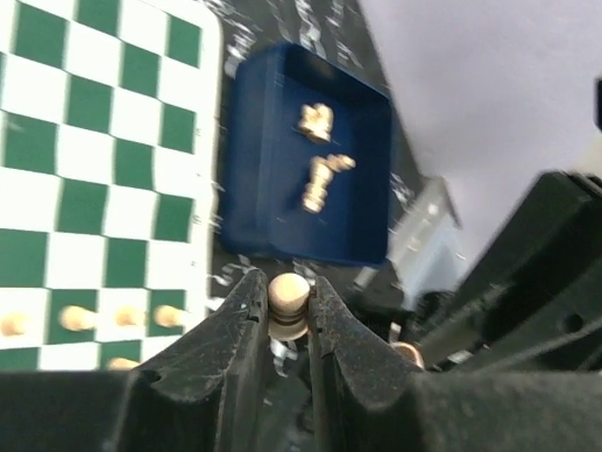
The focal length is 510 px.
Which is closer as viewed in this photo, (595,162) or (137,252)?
(595,162)

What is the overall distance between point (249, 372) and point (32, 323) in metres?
0.288

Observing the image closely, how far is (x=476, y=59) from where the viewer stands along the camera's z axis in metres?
0.610

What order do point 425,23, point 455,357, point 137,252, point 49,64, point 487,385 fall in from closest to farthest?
point 487,385
point 455,357
point 49,64
point 137,252
point 425,23

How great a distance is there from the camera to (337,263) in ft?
1.658

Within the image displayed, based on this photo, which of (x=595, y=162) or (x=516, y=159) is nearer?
(x=595, y=162)

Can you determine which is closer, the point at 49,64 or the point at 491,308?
the point at 491,308

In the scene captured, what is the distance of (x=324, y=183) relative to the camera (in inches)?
20.64

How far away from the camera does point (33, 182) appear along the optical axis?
0.320m

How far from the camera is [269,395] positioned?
0.475 metres

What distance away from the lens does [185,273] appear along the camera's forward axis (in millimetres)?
406

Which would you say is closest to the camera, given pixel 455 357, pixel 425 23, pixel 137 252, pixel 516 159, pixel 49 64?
pixel 455 357

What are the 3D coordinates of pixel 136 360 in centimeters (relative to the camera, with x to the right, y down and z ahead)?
(-12.1, 9.9, 37.0)

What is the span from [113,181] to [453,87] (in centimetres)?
46.1

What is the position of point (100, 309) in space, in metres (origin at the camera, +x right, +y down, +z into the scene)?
(-0.140, 0.058, 0.351)

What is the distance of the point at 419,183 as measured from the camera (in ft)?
2.357

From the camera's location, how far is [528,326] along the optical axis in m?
0.211

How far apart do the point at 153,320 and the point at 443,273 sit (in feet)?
1.591

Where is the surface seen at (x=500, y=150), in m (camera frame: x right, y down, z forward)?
(0.262, -0.099, 0.665)

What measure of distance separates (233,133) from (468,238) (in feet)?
1.596

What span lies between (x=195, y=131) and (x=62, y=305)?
0.173 meters

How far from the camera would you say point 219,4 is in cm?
44.6

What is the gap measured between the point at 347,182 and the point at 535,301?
355 millimetres
